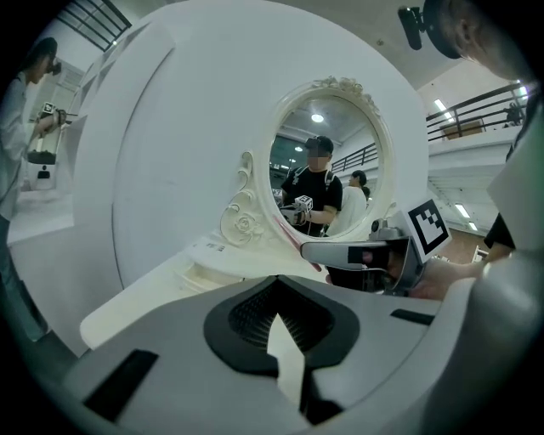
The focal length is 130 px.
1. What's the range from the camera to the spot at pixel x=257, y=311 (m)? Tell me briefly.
I'd say 0.076 m.
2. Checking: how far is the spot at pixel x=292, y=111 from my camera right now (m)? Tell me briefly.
Roughly 0.387 m.
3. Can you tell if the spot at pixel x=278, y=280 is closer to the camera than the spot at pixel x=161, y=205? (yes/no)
Yes
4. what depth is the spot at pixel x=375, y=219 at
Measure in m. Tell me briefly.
About 0.432 m from the camera.
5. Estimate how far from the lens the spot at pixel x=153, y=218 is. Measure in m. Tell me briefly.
The camera is 0.447 m from the spot at pixel x=153, y=218.
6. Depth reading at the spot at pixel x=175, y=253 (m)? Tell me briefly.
I'd say 0.462 m.
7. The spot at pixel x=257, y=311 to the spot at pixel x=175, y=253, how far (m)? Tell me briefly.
Around 0.569 m, point to point.
